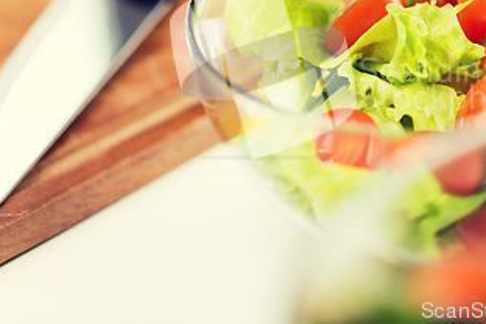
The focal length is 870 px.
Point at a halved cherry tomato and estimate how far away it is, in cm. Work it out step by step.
Position in the image: (446, 173)
Opposite edges: (387, 144), (483, 179)
Size in pixels = sqrt((483 - 387)^2 + (179 - 144)^2) = 102 px
True size: about 3.1 cm
Depth = focal length * true size / size in pixels = 870 * 3.1 / 102 = 26.4 cm
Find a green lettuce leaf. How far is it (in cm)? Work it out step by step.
Position in the image: (348, 181)
Opposite edges: (256, 162), (460, 218)
Size in pixels = sqrt((460 - 256)^2 + (218 - 162)^2) = 212 px
True size: about 7.9 cm
Depth = focal length * true size / size in pixels = 870 * 7.9 / 212 = 32.4 cm
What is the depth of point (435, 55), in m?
0.426
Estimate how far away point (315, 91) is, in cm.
42.6
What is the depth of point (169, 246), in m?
0.461
